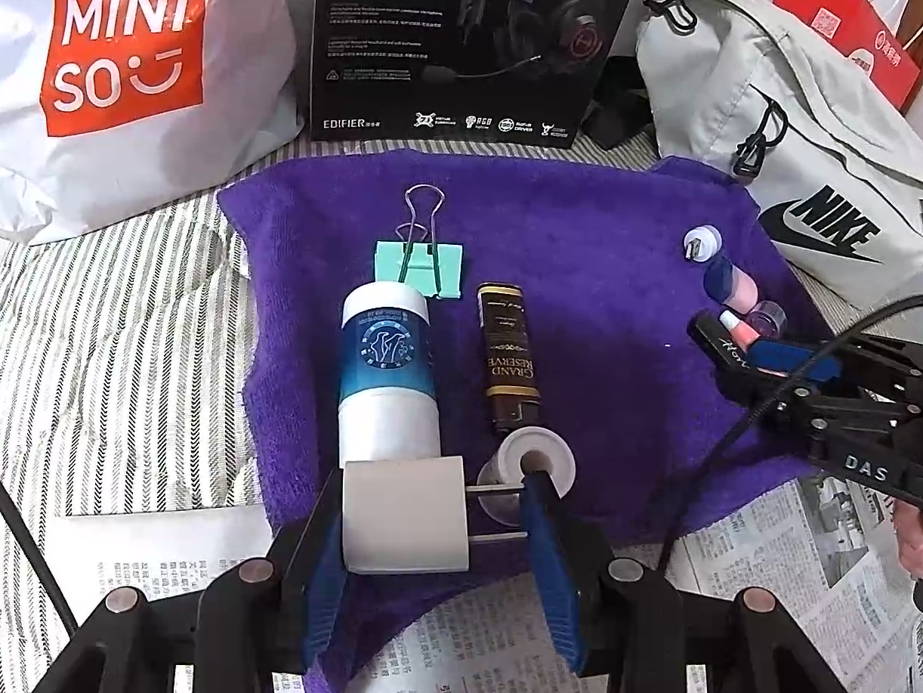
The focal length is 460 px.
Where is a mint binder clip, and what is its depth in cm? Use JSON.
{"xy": [419, 267], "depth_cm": 21.7}
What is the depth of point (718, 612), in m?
0.067
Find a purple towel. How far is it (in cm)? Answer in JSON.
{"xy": [560, 233], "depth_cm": 27.0}
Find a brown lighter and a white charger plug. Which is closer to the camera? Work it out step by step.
Brown lighter: at (507, 361), depth ≈ 20.0 cm
White charger plug: at (404, 516), depth ≈ 10.0 cm
Compare the depths: 10.0 < 20.0
Closer to the camera: white charger plug
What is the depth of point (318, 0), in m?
0.204
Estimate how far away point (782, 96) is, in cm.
23.2
